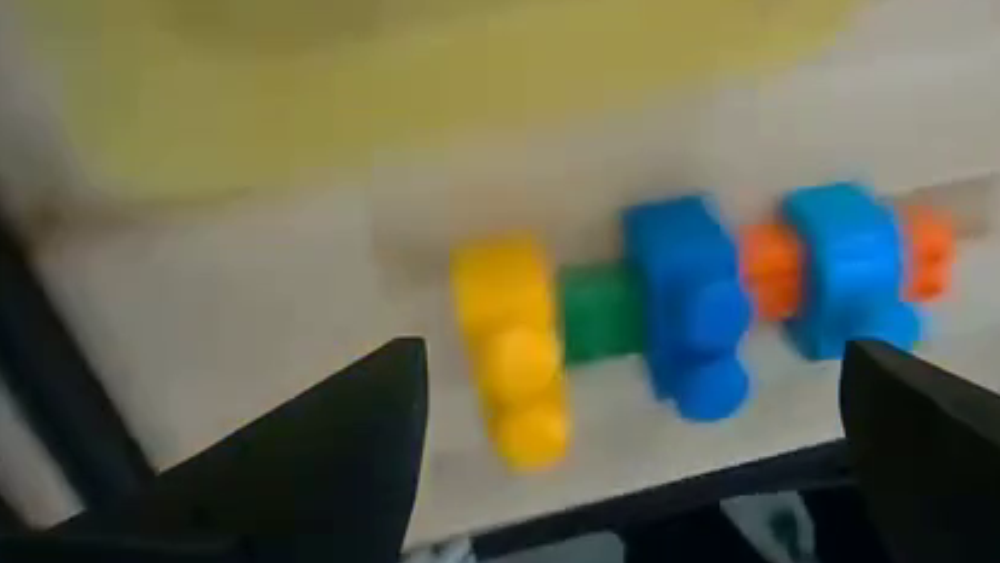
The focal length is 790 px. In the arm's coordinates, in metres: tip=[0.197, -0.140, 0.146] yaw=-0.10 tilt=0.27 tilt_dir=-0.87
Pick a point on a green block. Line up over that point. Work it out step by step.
Green block: at (600, 286)
Going straight down, the gripper lands at: (500, 40)
Offset right in the image: about 0.029 m
Offset up in the image: about -0.087 m
Image right, in the arm's axes = (cos(yaw), sin(yaw)) = (cos(-0.10), sin(-0.10)) = (0.995, -0.100)
Image up, in the arm's axes = (-sin(yaw), cos(yaw)) = (0.100, 0.995)
Move = offset right * image right + offset up * image up = 0.029 * (0.995, -0.100) + (-0.087) * (0.100, 0.995) = (0.020, -0.089) m
Goal = tip + move = (0.197, -0.140) + (0.020, -0.089) = (0.217, -0.229) m
Length of the move = sqrt(0.020^2 + (-0.089)^2) = 0.091 m
Already lined up (within 0.02 m)? 0.091 >= 0.02, so no
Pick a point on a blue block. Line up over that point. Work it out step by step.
Blue block: at (679, 247)
Going straight down, the gripper lands at: (500, 40)
Offset right in the image: about 0.051 m
Offset up in the image: about -0.061 m
Image right, in the arm's axes = (cos(yaw), sin(yaw)) = (cos(-0.10), sin(-0.10)) = (0.995, -0.100)
Image up, in the arm's axes = (-sin(yaw), cos(yaw)) = (0.100, 0.995)
Move = offset right * image right + offset up * image up = 0.051 * (0.995, -0.100) + (-0.061) * (0.100, 0.995) = (0.045, -0.066) m
Goal = tip + move = (0.197, -0.140) + (0.045, -0.066) = (0.242, -0.206) m
Length of the move = sqrt(0.045^2 + (-0.066)^2) = 0.080 m
Already lined up (within 0.02 m)? 0.080 >= 0.02, so no
